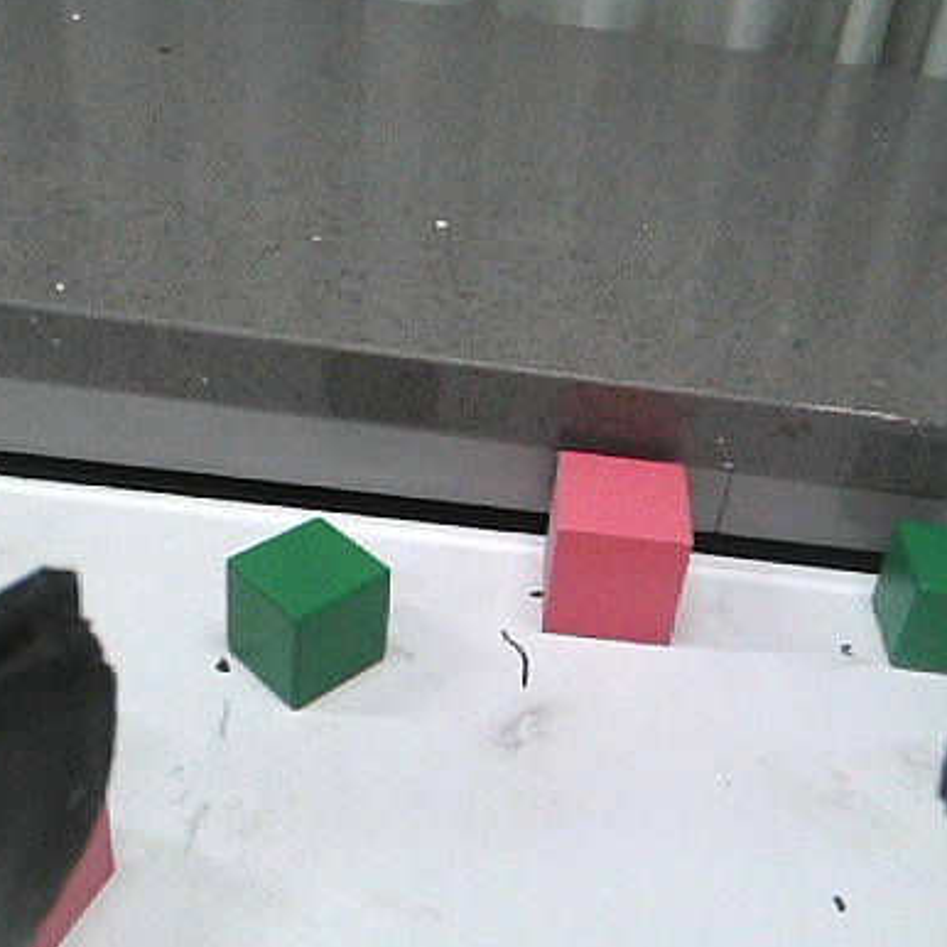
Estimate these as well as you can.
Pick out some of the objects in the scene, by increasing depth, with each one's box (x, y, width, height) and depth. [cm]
green cube: [228, 520, 162, 189]; 46.8 cm
red block: [542, 451, 150, 194]; 51.3 cm

